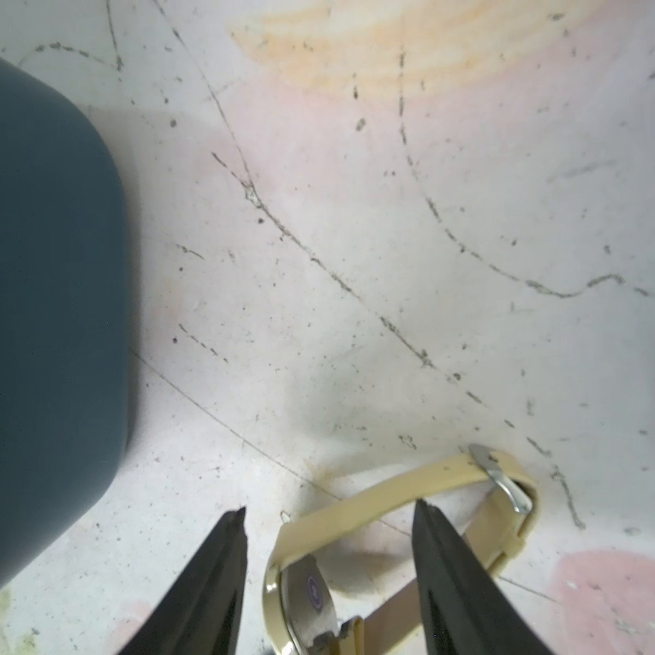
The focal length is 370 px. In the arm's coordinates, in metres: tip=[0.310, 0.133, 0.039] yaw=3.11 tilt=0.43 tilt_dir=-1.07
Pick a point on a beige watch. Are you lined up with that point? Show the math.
Beige watch: at (301, 619)
Where the gripper would land: (346, 479)
Error right in the image ≈ -0.007 m
Error up in the image ≈ -0.026 m
Image right, in the arm's axes = (cos(yaw), sin(yaw)) = (cos(3.11), sin(3.11)) = (-1.000, 0.032)
Image up, in the arm's axes = (-sin(yaw), cos(yaw)) = (-0.032, -1.000)
Move = error right × image right + error up × image up = -0.007 × (-1.000, 0.032) + (-0.026) × (-0.032, -1.000) = (0.008, 0.026) m
New position = tip + move = (0.310, 0.133) + (0.008, 0.026) = (0.318, 0.159) m
Distance to move = √(0.008² + 0.026²) = 0.027 m
Lined up (within 0.02 m)? 0.027 ≥ 0.02, so no
